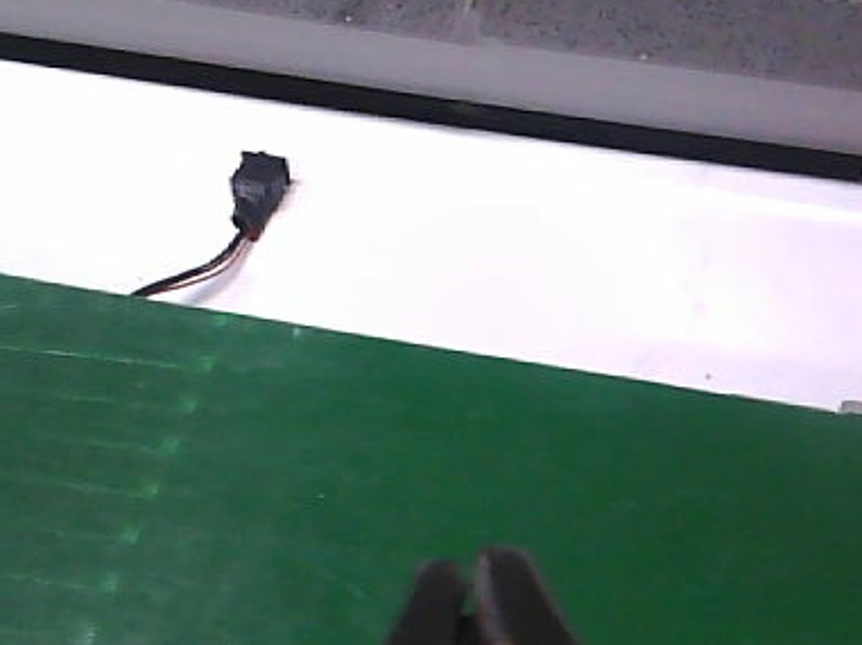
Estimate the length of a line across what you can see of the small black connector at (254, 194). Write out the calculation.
True span ≈ 3.6 cm
Opposite edges: (238, 230), (271, 157)
Apparent span = sqrt((271 - 238)^2 + (230 - 157)^2) = 80 px
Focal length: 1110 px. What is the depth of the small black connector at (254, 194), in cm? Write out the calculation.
Depth = focal length * true span / apparent span = 1110 * 3.6 / 80 = 50.0 cm
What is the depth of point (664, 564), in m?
0.299
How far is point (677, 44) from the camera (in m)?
0.438
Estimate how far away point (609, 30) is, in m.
0.441
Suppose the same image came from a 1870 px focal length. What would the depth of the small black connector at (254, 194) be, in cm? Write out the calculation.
Depth = focal length * true span / apparent span = 1870 * 3.6 / 80 = 84.2 cm
